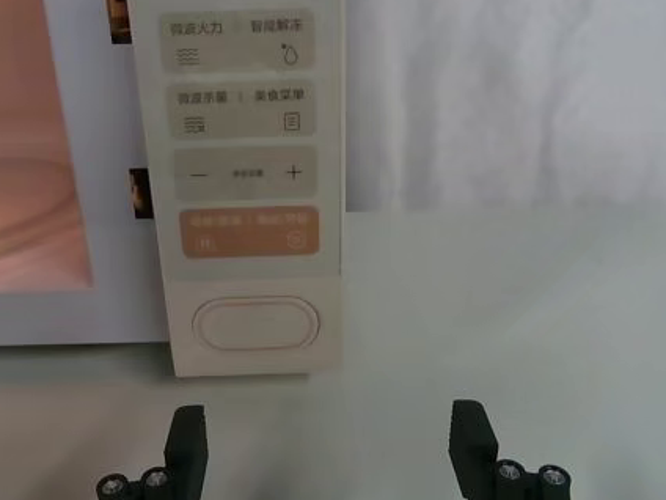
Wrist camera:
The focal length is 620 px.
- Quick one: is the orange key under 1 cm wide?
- no
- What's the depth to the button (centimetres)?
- roughly 27.9 cm
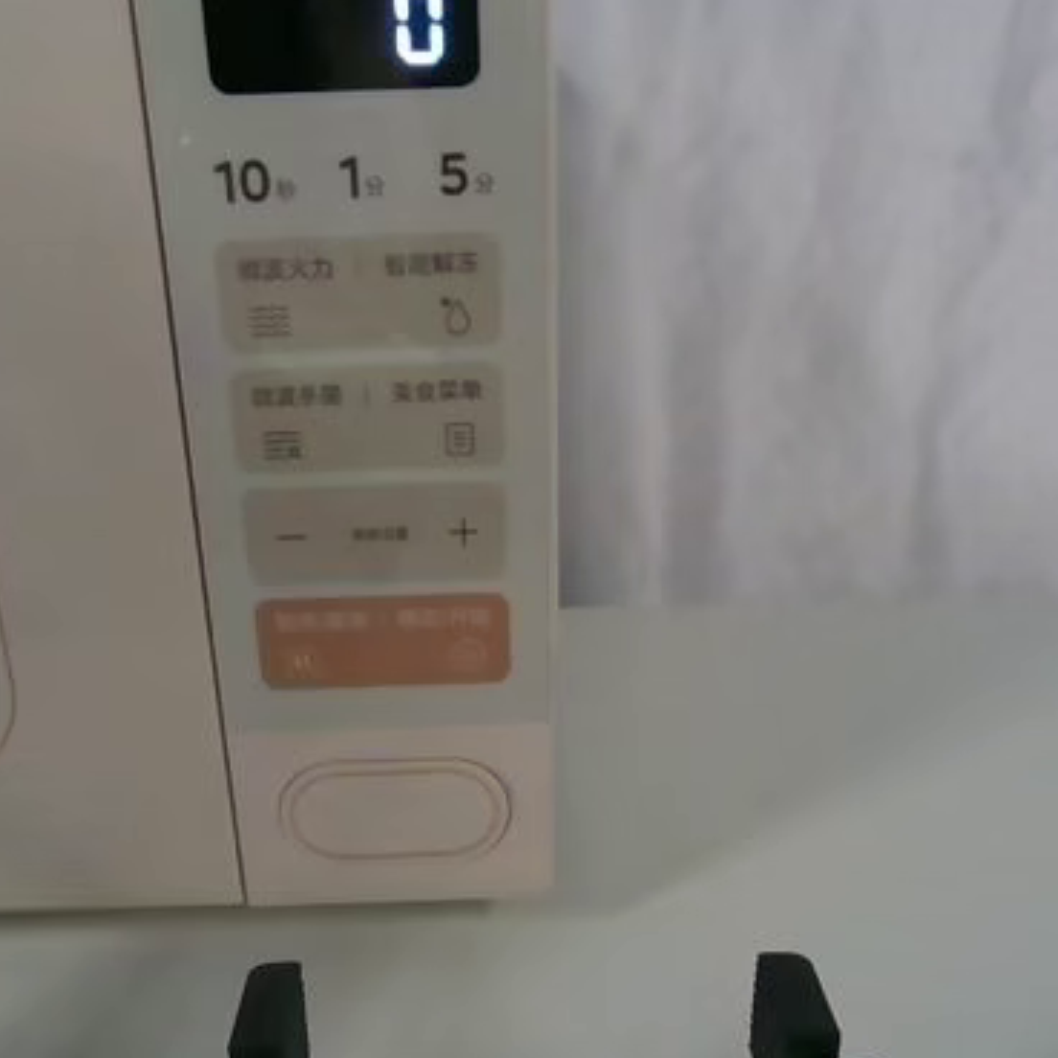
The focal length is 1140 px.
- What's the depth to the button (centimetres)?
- roughly 27.9 cm
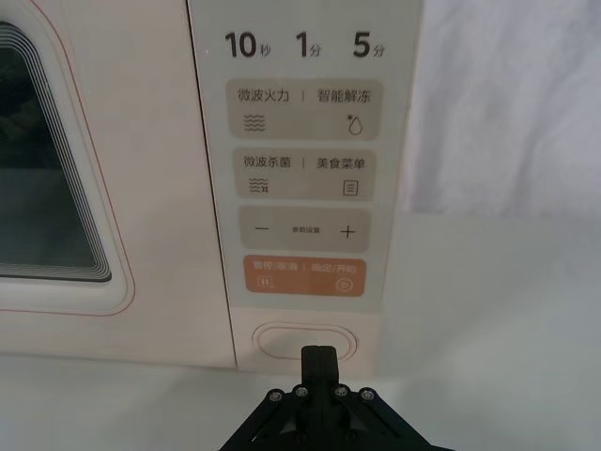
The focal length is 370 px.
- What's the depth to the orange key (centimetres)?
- roughly 17.7 cm
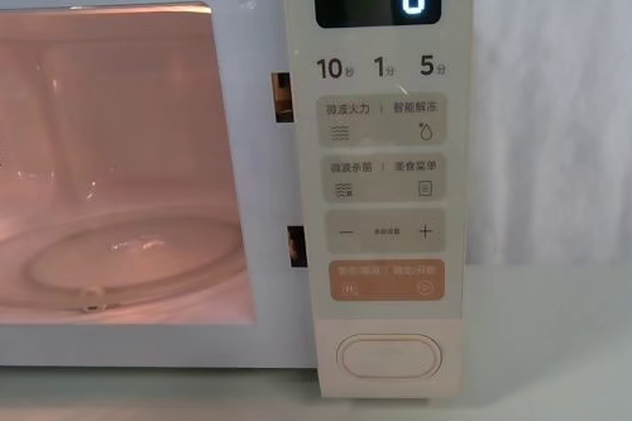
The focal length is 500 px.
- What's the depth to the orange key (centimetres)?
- roughly 25.2 cm
